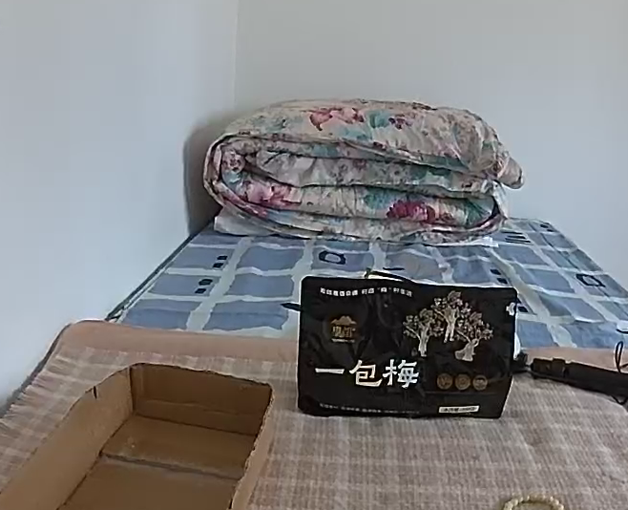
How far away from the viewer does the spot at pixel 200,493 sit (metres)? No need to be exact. ~0.47 metres.
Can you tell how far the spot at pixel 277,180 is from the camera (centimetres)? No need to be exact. ~136 centimetres.
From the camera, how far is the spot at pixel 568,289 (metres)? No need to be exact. ~1.15 metres.
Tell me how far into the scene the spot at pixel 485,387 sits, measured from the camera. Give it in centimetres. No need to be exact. ~61 centimetres.
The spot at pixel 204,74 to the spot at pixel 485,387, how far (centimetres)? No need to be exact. ~113 centimetres.
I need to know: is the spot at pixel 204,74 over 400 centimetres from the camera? No.
